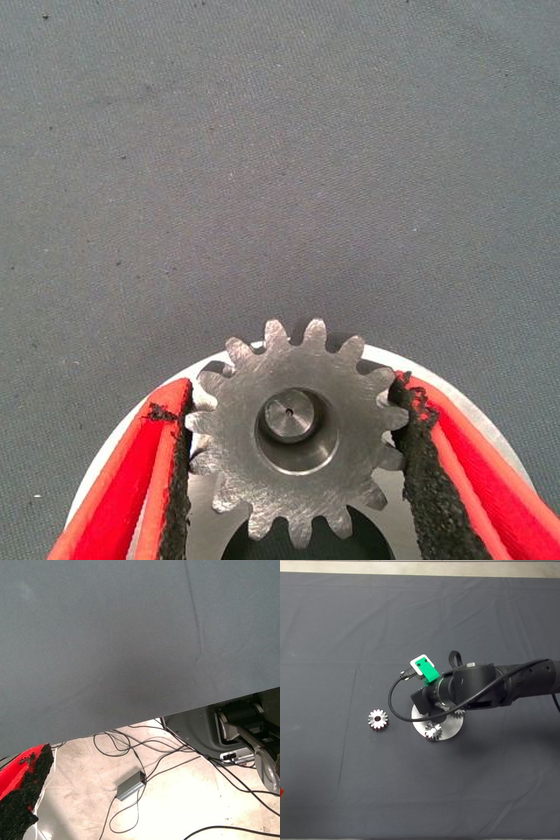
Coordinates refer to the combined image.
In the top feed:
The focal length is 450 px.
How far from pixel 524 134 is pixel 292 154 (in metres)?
0.074

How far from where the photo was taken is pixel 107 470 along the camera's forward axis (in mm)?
66

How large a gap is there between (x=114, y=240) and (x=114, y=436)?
5.8 centimetres

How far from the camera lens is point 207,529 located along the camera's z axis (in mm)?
122

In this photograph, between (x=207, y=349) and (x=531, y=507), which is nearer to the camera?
(x=531, y=507)

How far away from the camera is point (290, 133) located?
139 mm

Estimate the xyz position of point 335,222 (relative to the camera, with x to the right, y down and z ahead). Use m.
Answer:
(0.017, -0.018, 0.139)

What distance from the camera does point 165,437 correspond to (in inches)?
2.93

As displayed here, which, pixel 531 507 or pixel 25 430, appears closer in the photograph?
pixel 531 507

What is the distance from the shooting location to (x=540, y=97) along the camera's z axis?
0.146m

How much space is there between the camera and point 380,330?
0.138m

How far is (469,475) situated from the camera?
0.071 m

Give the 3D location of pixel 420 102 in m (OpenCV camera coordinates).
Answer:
(0.044, -0.056, 0.143)

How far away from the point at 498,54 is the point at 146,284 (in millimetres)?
134

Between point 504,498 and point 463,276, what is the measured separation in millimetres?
85

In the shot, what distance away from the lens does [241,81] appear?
5.48 inches
